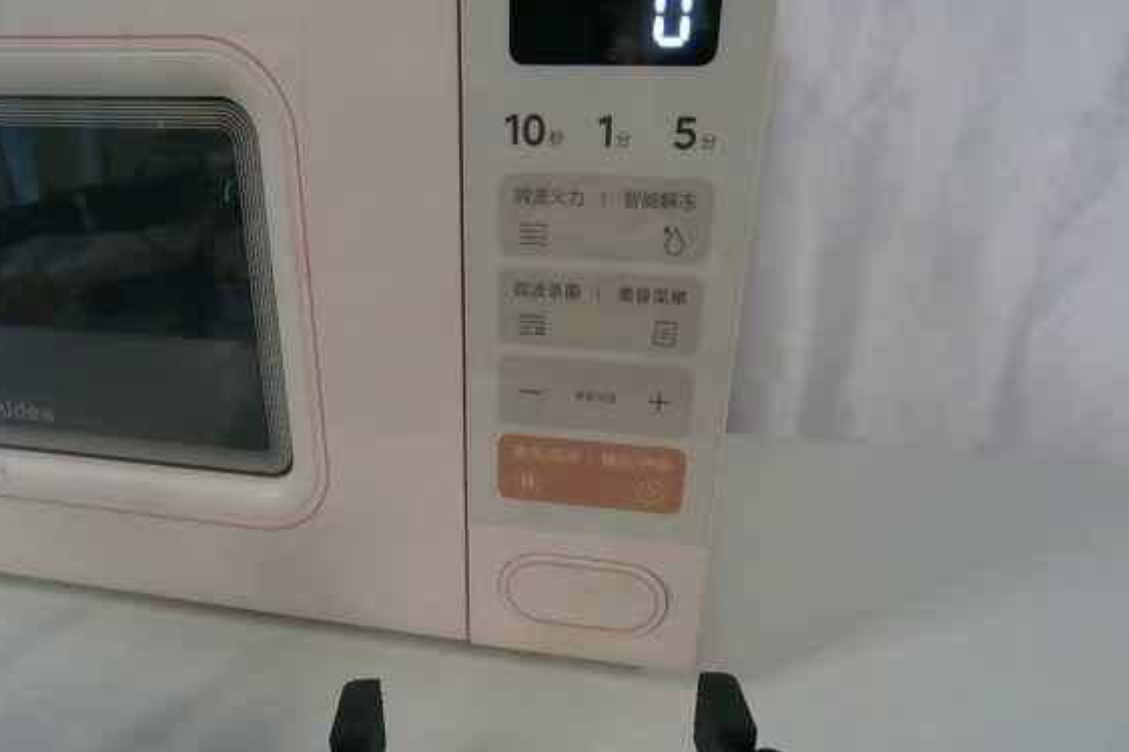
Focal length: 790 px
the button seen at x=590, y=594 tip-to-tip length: 6cm
